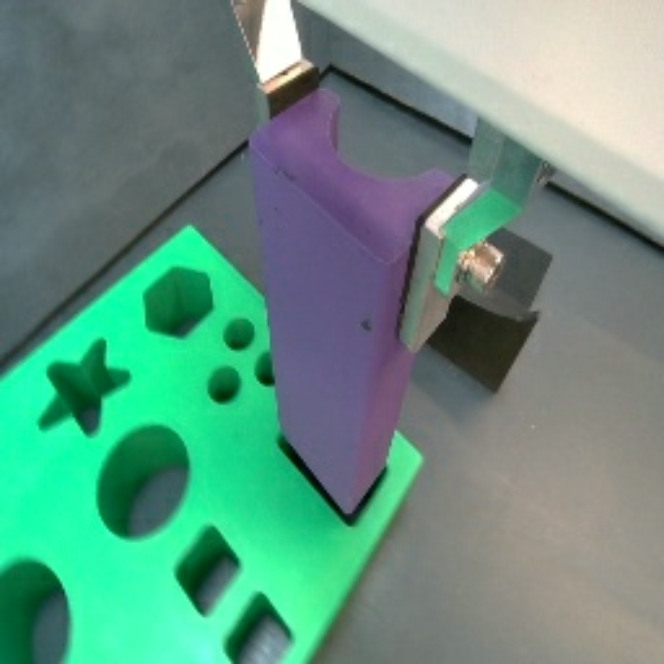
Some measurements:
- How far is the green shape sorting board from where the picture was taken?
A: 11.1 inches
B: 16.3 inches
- A
